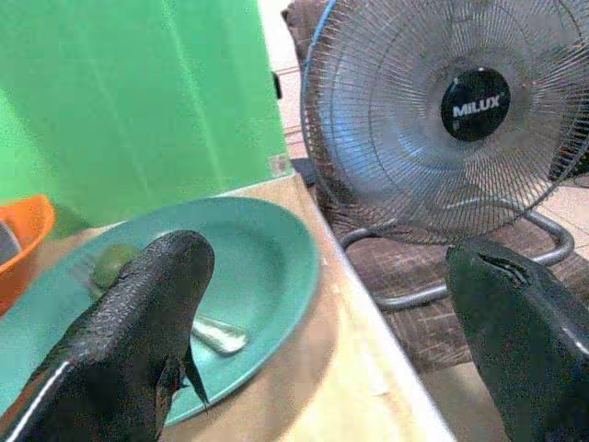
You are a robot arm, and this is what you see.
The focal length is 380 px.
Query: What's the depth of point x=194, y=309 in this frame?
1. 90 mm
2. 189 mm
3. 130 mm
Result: 1
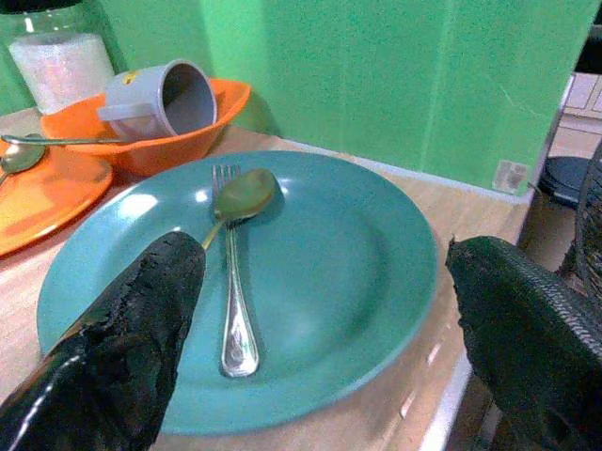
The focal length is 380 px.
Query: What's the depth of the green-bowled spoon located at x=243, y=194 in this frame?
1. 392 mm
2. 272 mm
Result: 2
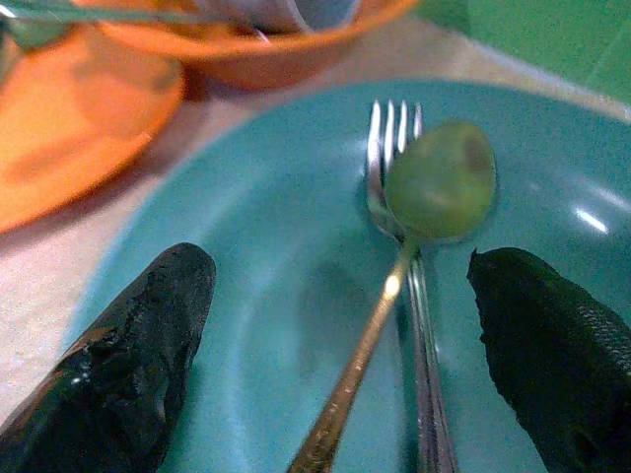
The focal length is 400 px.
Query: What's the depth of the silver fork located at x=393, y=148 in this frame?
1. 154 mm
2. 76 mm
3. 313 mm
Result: 1
